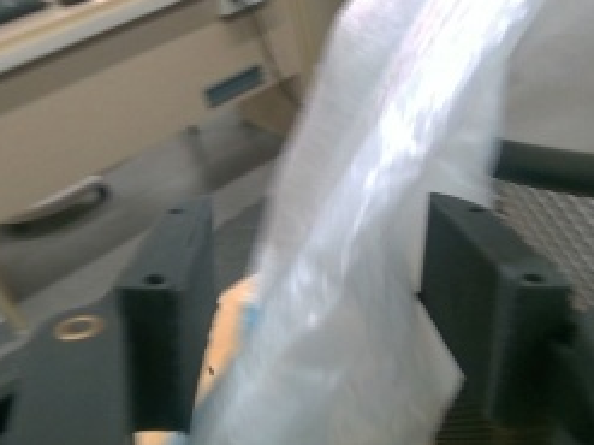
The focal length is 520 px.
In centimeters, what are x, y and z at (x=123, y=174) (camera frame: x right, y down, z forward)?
(-71.3, -19.8, 211.0)

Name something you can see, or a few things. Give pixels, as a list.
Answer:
- plastic bag (383, 196)

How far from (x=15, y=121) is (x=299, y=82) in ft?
2.943

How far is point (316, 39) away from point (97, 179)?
979 mm

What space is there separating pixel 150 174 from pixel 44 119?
0.761 meters

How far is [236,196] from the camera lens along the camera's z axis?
1799 mm

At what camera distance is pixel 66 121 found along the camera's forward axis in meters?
1.341

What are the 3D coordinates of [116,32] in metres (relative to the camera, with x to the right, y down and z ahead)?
(-0.473, -0.498, 1.328)

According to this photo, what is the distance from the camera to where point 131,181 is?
204.5cm

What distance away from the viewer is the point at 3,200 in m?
1.325

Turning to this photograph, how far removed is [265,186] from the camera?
1806 millimetres

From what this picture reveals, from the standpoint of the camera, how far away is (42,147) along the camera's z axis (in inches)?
52.41

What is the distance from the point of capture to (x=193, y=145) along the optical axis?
2.194 meters

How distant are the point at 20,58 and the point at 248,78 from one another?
0.670 m

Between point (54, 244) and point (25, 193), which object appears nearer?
point (25, 193)

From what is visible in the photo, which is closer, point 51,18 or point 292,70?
point 51,18

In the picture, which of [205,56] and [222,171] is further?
[222,171]

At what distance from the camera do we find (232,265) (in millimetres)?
1490
